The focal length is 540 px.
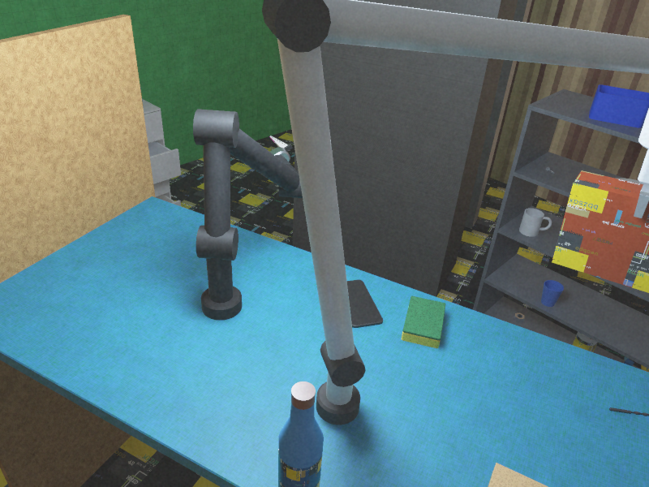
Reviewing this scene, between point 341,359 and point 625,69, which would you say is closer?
point 625,69

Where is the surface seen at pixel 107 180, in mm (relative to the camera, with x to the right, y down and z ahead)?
(-541, -157, 1338)

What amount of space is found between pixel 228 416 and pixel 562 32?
75.0 centimetres

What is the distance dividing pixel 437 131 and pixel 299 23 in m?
1.608

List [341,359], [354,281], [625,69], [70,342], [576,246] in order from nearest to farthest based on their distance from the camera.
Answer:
1. [625,69]
2. [341,359]
3. [576,246]
4. [70,342]
5. [354,281]

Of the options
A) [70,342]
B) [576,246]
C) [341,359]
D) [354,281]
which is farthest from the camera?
[354,281]

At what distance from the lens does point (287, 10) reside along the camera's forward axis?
1.689 feet

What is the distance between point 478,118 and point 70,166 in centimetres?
143.1

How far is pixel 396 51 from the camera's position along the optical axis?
6.500ft

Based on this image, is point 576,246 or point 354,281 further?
point 354,281

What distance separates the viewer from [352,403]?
0.896 m

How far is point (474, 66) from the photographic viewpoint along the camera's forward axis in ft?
6.152

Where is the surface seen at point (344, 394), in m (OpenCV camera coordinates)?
(0.033, 0.246, 0.879)

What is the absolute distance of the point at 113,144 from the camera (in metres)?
1.319

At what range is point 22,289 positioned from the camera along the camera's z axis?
3.753ft

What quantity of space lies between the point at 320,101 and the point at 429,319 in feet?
2.070

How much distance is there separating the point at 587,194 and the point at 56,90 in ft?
3.477

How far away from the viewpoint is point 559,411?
0.951 m

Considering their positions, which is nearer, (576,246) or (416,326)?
(576,246)

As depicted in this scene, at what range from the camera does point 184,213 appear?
1.433m

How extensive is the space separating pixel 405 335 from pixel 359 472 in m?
0.310

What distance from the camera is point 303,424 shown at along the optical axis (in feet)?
2.217

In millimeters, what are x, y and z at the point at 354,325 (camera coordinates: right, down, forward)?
(60, 168, 1096)
